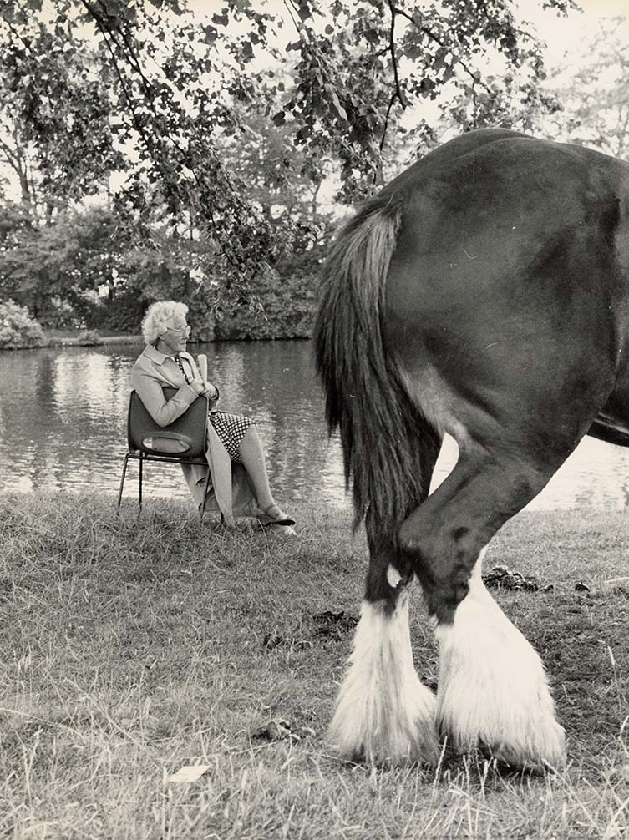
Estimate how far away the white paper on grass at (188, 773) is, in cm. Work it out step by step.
Endpoints: (167, 777), (208, 771)
True span: about 11.2 cm
Span in the image = sqrt((208 - 167)^2 + (777 - 771)^2) = 41 px
Focal length: about 880 px
Distance from the camera = focal length * true span / span in the image = 880 * 11.2 / 41 = 240.4 cm
